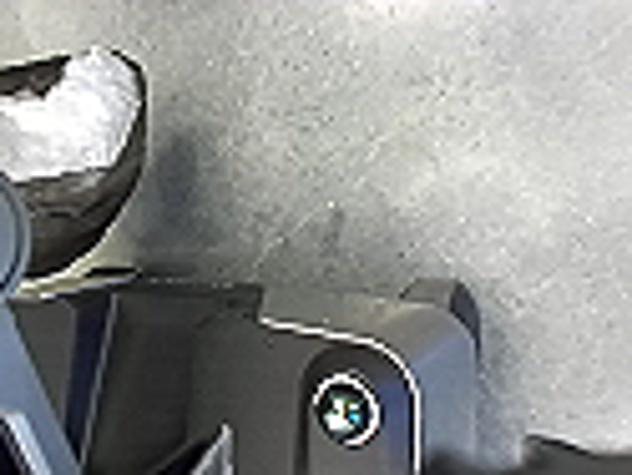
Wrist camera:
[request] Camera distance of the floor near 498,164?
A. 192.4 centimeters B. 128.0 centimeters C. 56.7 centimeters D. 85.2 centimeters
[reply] C
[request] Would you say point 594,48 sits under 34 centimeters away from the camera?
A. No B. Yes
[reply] A
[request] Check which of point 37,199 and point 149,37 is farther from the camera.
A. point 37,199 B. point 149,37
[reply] B
